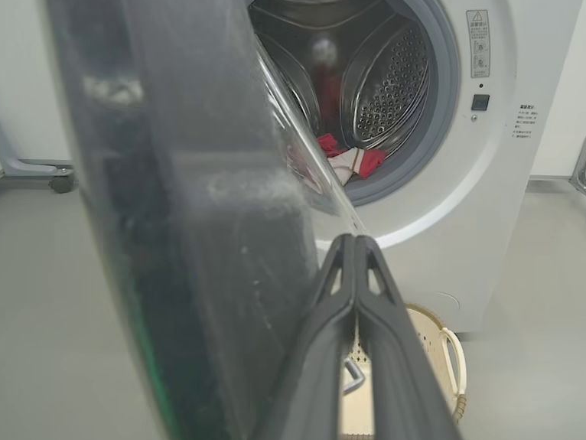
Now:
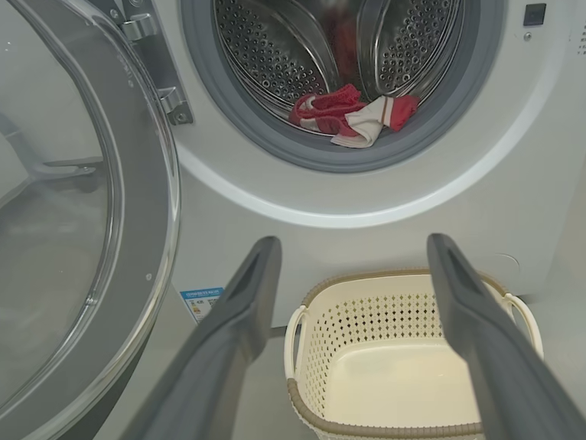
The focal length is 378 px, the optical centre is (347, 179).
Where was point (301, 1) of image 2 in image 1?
[294, 53]
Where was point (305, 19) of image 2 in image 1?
[296, 68]
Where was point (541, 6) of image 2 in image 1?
[485, 96]
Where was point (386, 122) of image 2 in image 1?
[356, 170]
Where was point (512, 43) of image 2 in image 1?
[462, 121]
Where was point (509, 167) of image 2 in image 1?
[453, 219]
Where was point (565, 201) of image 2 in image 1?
[499, 254]
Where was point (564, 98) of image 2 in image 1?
[500, 169]
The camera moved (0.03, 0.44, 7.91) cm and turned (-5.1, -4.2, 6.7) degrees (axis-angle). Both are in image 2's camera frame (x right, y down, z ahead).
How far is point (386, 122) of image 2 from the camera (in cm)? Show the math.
In image 1: (356, 170)
Lens distortion: small
With the camera's turn undone = (356, 170) rotated by (5.1, 4.2, -6.7) degrees = (381, 133)
Shift in y = 133 - 122 = 11 px
Pixels from centre = 133 - 179 = -46 px
Depth = (focal length × move down - pixels from centre × move ahead) / shift = (378 × 0.44 - (-46) × 7.91) / 11 = (166.32 - (-363.86)) / 11 = 530.18 / 11 = 48.2 cm
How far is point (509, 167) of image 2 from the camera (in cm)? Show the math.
In image 1: (453, 219)
Lens distortion: small
With the camera's turn undone = (453, 219) rotated by (5.1, 4.2, -6.7) degrees = (485, 171)
Shift in x = 485 - 509 = -24 px
Pixels from centre = 485 - 347 = 138 px
Depth = (focal length × move right - pixels from centre × move ahead) / shift = (378 × 0.03 - 138 × 7.91) / (-24) = (11.34 - 1091.58) / (-24) = -1080.24 / (-24) = 45.0 cm
